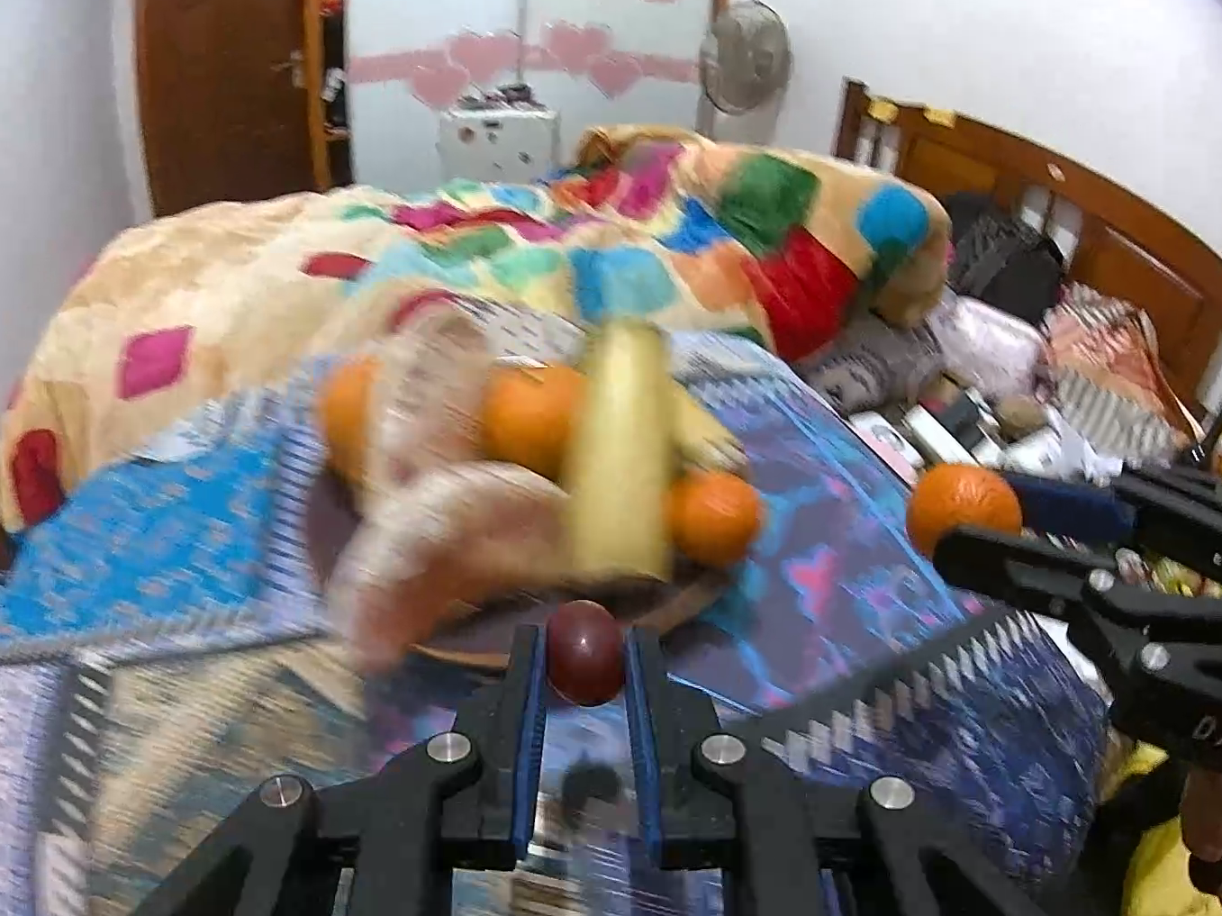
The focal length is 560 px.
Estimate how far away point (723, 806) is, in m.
0.069
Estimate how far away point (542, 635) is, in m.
0.119
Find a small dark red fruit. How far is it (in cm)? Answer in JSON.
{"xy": [584, 666], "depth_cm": 11.2}
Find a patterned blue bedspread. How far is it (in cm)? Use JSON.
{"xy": [813, 605], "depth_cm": 20.8}
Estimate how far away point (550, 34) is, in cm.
144.0
